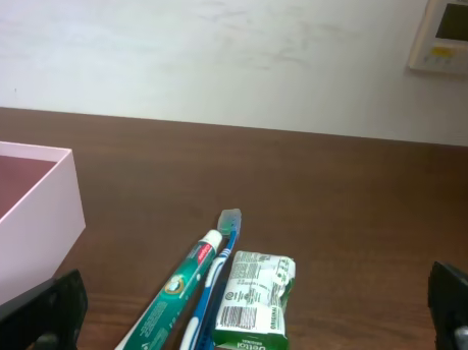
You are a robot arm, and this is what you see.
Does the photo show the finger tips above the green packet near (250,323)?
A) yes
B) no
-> A
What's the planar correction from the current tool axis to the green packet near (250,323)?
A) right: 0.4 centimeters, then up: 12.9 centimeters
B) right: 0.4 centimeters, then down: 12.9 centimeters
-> B
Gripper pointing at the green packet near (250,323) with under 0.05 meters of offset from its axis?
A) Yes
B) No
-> B
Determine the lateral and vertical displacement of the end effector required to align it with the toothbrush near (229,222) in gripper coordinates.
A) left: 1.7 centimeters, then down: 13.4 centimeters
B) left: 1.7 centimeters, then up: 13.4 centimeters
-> A
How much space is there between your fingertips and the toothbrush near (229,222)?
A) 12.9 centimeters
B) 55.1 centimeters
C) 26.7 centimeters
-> C
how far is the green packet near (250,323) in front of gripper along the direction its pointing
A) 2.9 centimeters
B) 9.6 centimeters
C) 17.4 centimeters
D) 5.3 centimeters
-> B
